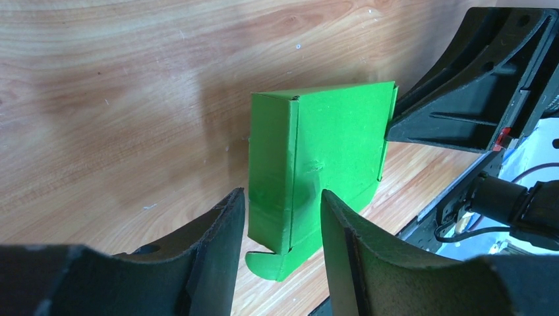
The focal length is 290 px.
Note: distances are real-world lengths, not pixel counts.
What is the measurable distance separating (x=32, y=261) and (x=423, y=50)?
29.6 centimetres

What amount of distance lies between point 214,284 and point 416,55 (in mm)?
256

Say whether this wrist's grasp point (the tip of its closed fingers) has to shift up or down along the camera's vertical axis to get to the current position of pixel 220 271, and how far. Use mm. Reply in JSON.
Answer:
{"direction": "down", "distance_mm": 18}

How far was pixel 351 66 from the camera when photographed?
0.208 metres

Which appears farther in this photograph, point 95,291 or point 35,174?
point 35,174

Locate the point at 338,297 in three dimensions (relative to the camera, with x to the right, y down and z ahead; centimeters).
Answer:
(1.9, 4.9, 10.0)

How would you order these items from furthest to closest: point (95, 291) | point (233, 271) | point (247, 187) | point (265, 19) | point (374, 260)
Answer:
point (247, 187), point (265, 19), point (233, 271), point (374, 260), point (95, 291)

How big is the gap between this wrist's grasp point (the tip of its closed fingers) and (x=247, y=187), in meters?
0.044

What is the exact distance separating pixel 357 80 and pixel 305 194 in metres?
0.115

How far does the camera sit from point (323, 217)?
0.452ft

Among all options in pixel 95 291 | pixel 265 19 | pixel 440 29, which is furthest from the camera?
pixel 440 29

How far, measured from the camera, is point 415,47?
24.9cm

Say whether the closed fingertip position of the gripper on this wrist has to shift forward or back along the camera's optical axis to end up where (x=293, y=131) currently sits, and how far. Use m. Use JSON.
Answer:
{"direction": "back", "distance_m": 0.022}

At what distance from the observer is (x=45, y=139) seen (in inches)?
4.53

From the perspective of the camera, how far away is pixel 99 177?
0.132 metres

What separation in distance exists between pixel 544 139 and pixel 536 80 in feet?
1.823

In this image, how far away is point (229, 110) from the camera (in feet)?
0.528

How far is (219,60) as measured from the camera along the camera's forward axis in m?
0.148

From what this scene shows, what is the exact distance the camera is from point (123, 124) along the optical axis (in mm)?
131

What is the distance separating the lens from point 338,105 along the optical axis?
15.3 centimetres

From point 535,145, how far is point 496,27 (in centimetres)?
57.7

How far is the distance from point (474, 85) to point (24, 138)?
0.851ft

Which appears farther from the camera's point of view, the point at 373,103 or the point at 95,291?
the point at 373,103

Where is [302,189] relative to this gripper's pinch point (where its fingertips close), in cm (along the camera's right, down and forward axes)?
(1.1, -0.3, -0.6)

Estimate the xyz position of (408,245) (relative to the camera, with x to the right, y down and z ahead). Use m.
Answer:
(0.036, 0.025, 0.083)

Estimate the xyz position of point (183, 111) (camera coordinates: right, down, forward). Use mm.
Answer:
(-52, -25, 146)

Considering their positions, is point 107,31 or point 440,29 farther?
point 440,29
